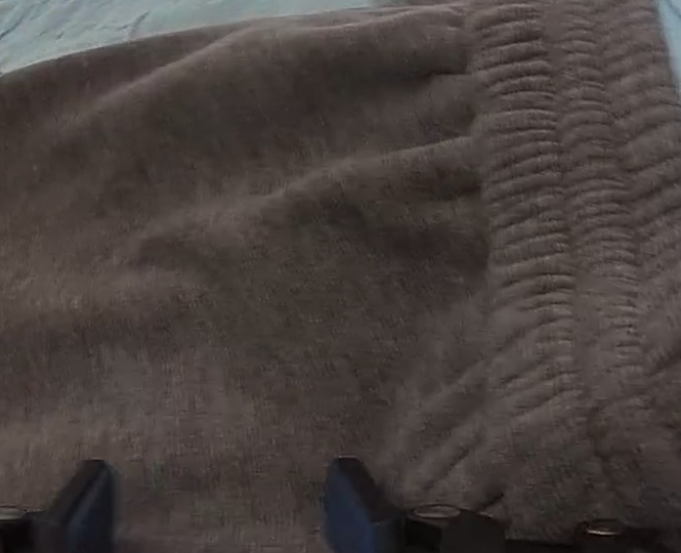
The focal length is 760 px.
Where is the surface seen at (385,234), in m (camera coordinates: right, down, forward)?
(0.011, -0.010, 0.187)

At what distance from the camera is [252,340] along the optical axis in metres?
0.18

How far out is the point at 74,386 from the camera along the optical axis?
0.17m

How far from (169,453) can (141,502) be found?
0.041 feet

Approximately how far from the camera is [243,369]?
173mm

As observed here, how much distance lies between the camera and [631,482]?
11.6 centimetres

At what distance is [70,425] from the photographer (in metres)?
0.17

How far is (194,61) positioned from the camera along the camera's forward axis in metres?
0.23

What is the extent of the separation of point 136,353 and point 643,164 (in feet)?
0.40

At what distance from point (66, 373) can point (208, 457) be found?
0.05 metres

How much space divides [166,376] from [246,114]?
0.278ft

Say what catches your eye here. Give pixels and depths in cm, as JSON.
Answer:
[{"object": "ribbed waistband", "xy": [597, 182], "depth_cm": 15.5}]

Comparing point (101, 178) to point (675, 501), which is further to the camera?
point (101, 178)

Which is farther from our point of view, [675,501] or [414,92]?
[414,92]

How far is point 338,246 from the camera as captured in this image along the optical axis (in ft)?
0.62

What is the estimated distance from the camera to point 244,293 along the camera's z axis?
0.599 feet

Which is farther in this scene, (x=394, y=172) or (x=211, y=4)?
(x=211, y=4)

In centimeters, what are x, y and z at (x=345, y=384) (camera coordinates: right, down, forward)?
(0.1, 2.4, 16.7)
